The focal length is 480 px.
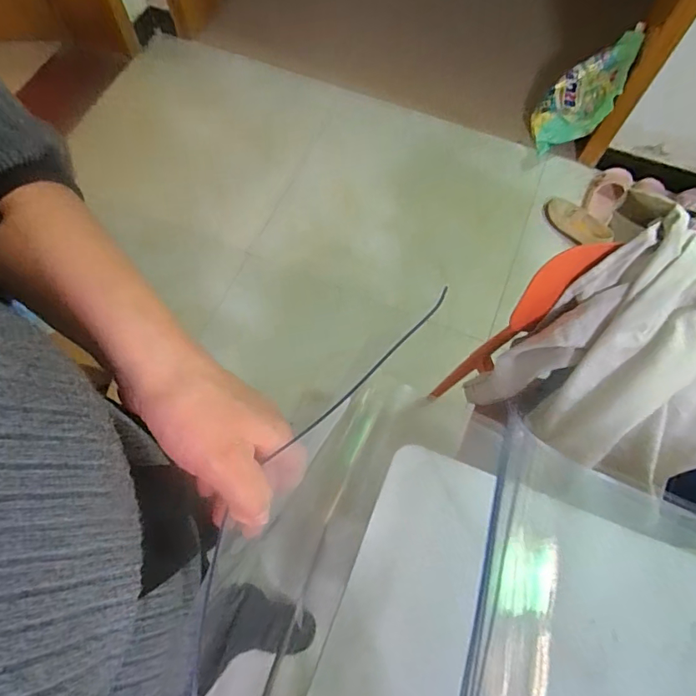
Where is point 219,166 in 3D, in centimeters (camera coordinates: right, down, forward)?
(-47.3, -67.0, 175.3)

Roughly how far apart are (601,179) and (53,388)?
187.5 centimetres

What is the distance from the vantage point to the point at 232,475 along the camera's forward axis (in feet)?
0.761

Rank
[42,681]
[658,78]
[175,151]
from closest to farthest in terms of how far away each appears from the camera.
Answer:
[42,681] → [658,78] → [175,151]

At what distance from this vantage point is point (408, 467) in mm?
565

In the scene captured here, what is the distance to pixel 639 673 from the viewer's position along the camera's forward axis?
49.4cm

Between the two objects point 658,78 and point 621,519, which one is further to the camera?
point 658,78

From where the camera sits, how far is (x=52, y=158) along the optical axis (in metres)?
0.256

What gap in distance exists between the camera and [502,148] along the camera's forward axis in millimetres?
1708

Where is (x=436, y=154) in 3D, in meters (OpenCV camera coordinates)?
(0.307, -0.675, 1.659)

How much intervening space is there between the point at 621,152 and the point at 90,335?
1868mm

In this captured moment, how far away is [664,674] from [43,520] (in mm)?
607

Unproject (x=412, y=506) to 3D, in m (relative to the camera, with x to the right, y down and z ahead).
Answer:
(0.076, 0.185, 0.557)

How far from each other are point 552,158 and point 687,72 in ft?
1.400

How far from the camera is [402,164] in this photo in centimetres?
165.3

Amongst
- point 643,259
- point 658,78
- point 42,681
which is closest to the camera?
point 42,681

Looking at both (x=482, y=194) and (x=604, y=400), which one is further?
(x=482, y=194)

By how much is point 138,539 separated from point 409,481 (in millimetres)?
394

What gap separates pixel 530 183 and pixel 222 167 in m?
1.107

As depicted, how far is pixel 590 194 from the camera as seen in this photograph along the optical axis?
5.343 ft

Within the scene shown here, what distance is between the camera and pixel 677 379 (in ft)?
2.051

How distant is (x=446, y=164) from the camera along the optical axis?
1.634m

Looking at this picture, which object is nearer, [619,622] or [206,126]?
[619,622]
